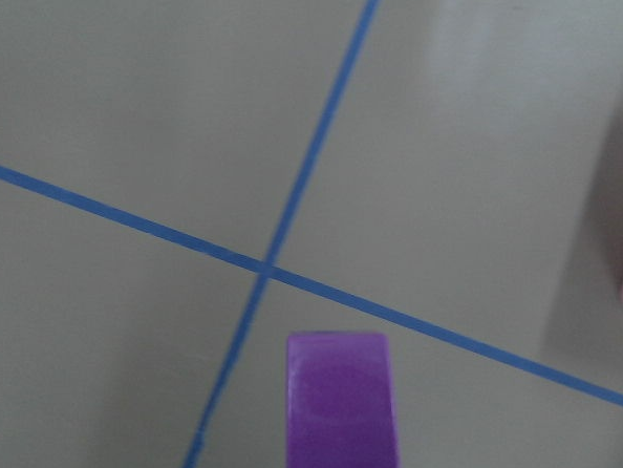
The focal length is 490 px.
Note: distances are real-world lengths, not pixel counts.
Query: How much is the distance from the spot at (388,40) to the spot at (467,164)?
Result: ~12.3 cm
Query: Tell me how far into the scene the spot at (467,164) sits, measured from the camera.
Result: ~41.7 cm
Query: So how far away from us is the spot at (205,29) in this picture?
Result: ~39.1 cm
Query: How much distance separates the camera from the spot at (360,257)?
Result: ~40.3 cm
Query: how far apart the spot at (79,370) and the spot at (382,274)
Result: ~25.0 cm
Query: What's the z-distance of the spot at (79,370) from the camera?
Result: ~37.1 cm
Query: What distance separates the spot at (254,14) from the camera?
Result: ~39.7 cm
